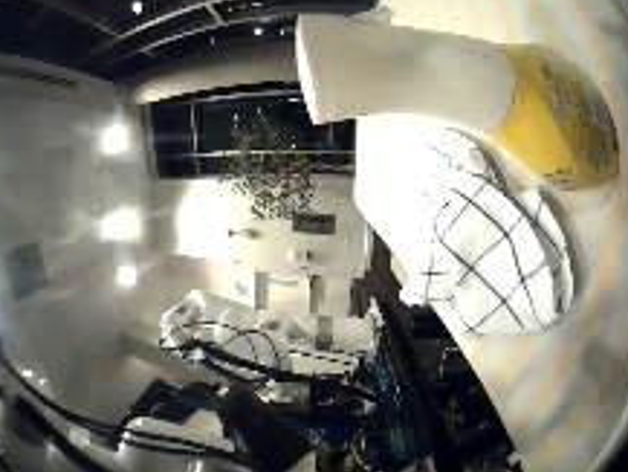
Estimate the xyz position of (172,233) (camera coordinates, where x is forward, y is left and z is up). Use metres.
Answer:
(3.399, 2.458, 0.011)

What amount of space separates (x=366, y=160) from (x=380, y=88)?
3.606 feet

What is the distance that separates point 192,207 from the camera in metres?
3.320

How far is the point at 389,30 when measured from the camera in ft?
0.231

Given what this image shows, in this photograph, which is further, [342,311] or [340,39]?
[342,311]

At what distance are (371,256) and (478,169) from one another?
11.072 feet

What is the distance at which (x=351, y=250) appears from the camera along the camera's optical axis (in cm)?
353.7

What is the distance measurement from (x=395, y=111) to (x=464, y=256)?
198 millimetres

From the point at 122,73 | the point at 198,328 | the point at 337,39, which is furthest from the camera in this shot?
the point at 122,73

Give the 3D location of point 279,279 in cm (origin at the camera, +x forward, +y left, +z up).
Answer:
(367.2, 57.5, -73.8)

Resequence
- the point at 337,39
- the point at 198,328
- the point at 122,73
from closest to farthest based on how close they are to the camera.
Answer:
the point at 337,39 < the point at 198,328 < the point at 122,73

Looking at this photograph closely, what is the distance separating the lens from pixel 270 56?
2.219 metres

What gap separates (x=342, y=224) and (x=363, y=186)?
2.258 metres

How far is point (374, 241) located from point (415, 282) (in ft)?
10.715

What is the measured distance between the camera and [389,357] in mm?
468

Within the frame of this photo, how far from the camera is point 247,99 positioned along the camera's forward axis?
123.27 inches

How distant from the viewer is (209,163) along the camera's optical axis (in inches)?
131.48

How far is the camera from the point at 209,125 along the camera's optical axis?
3.233 m

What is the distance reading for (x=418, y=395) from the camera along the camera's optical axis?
0.326 metres

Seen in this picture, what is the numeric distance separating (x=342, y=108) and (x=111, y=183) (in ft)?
12.846

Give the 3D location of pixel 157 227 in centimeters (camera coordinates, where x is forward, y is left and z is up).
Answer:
(337.5, 277.3, 10.7)
